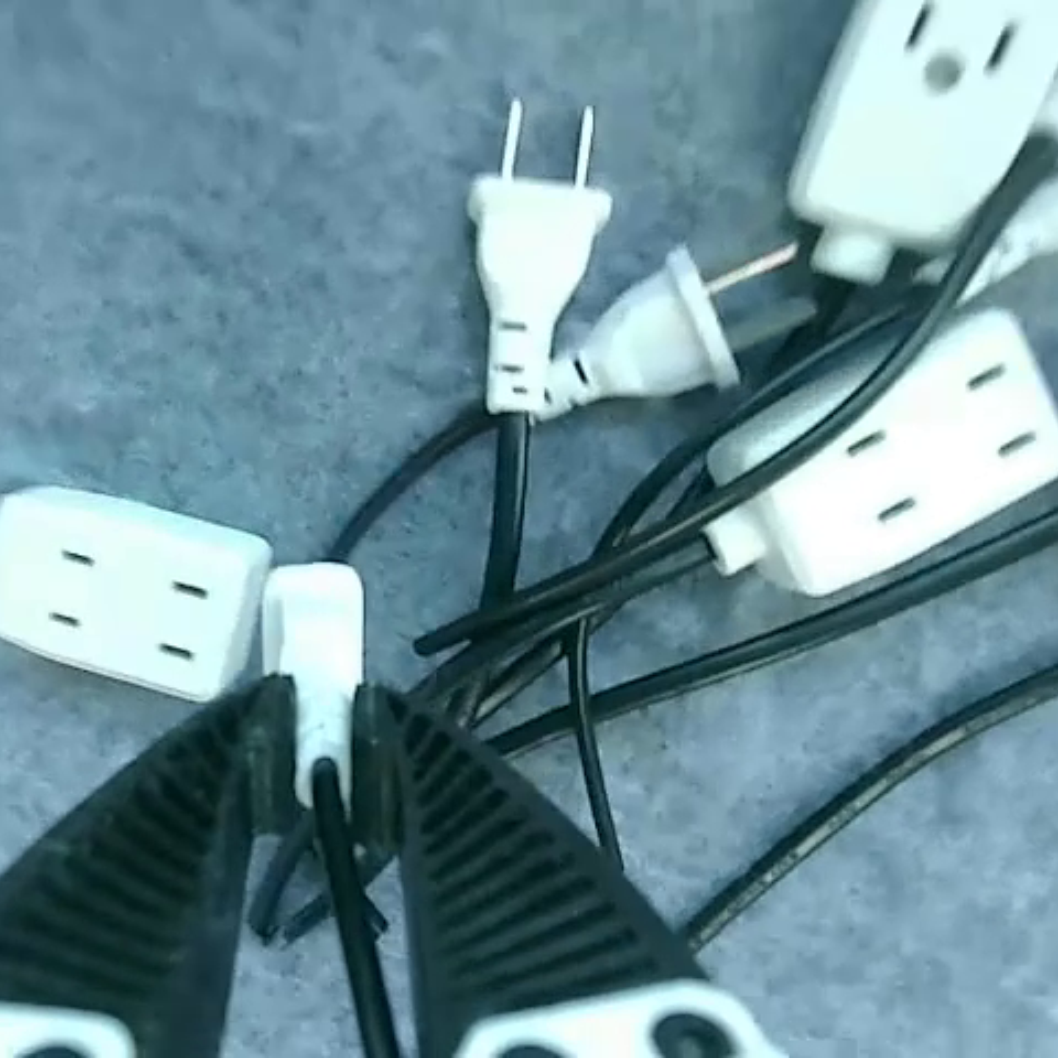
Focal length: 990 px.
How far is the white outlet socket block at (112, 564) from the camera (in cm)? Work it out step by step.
True size ≈ 3.5 cm
Edge pixels: (83, 668), (131, 501)
Size in pixels = √((131 − 83)² + (668 − 501)²) = 174 px
Depth = focal length × true size / size in pixels = 990 × 3.5 / 174 = 19.9 cm
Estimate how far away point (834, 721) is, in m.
0.195
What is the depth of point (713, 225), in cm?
18.7
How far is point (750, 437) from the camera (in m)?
0.170
